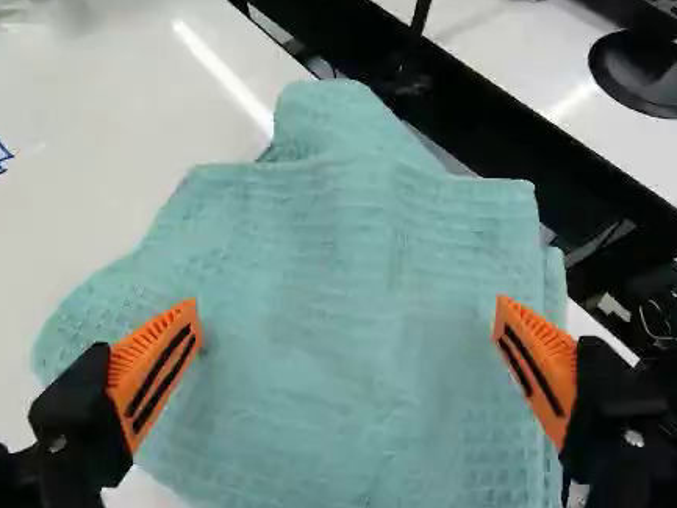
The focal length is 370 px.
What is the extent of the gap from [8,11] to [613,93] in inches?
19.47

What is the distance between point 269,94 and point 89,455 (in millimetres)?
233

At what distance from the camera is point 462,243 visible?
0.601 ft

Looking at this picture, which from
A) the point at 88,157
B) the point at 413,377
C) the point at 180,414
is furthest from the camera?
the point at 88,157

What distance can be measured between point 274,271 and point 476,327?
0.332 feet

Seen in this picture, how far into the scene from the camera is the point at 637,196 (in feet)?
0.763

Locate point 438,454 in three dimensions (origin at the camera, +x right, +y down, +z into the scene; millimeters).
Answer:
(41, 80, 157)

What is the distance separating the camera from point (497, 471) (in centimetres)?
15.9

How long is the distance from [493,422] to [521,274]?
0.071 meters

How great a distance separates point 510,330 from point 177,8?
351 millimetres

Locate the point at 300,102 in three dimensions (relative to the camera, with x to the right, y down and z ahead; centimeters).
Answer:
(-1.8, -7.4, 17.6)

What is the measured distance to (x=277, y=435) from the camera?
0.541ft

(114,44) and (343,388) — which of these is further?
(114,44)

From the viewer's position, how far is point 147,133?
0.253m

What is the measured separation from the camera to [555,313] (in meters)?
0.194

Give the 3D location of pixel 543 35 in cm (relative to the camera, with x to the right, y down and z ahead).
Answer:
(16.3, -17.4, 27.8)

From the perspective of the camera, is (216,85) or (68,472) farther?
(216,85)

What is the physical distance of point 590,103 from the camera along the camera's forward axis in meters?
0.252

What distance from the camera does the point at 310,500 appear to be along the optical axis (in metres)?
0.156

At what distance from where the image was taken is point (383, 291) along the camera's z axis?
158 mm

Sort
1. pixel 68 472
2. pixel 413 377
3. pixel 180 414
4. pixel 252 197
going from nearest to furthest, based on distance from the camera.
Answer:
pixel 68 472 < pixel 413 377 < pixel 180 414 < pixel 252 197

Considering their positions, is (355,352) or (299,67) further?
(299,67)

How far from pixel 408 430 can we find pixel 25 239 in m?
0.238
